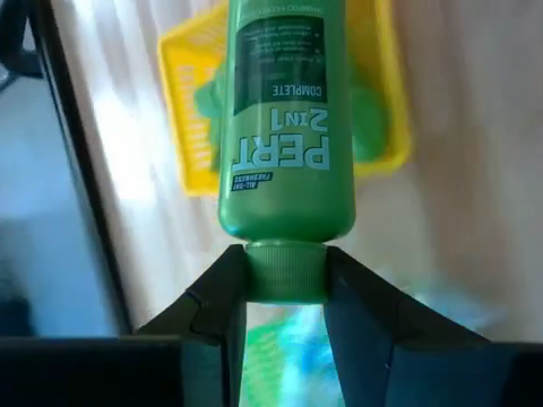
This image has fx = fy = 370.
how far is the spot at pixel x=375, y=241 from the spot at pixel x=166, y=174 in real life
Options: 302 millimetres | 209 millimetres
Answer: 209 millimetres
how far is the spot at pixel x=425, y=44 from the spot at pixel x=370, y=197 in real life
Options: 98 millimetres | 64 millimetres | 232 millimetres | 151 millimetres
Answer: 98 millimetres
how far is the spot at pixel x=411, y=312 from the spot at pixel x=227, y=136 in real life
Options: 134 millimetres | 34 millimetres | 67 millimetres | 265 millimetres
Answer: 67 millimetres
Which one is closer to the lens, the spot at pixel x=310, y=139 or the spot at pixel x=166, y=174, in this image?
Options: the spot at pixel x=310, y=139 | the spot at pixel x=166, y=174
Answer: the spot at pixel x=310, y=139
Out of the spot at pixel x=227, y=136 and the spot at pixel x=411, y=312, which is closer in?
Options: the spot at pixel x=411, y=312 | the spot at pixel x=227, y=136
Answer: the spot at pixel x=411, y=312
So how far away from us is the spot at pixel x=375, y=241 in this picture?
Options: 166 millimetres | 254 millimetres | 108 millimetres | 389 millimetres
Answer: 254 millimetres
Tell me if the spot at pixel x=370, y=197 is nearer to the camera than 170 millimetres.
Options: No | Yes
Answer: No
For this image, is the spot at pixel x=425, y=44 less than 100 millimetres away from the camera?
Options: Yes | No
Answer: No
